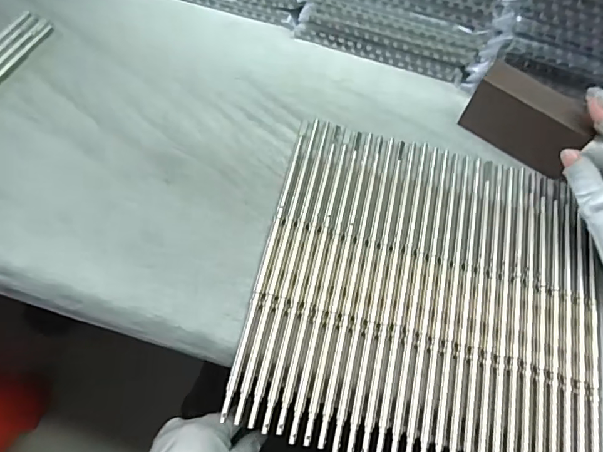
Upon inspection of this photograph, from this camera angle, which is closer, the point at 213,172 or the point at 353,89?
the point at 213,172

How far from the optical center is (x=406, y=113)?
458 mm

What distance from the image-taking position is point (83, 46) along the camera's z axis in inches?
18.55

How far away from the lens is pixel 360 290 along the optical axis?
377 millimetres

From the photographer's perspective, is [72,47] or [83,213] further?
[72,47]

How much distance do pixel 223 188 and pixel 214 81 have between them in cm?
11.8

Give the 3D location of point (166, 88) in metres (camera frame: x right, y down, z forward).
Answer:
(-0.128, -0.130, 0.459)

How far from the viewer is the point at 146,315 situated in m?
0.37

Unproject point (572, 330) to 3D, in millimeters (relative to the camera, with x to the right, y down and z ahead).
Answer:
(208, 80, 374)

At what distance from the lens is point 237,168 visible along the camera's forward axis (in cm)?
42.6

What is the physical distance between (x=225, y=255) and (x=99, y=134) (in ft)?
0.53

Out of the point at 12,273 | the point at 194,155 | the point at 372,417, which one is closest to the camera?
the point at 372,417

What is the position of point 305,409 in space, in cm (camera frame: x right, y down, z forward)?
(0.3, 12.8, 33.9)

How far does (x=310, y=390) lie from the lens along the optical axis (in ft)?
1.13

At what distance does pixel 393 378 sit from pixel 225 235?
6.73 inches

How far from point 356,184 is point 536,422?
0.23 metres

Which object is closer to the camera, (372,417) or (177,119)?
(372,417)

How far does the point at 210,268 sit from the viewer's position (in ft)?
1.27

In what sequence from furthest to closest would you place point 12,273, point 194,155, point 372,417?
point 194,155 > point 12,273 > point 372,417

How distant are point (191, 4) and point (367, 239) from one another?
12.42 inches

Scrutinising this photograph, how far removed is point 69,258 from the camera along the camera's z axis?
1.240ft

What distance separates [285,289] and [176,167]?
149mm

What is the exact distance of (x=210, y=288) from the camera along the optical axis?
37.9cm
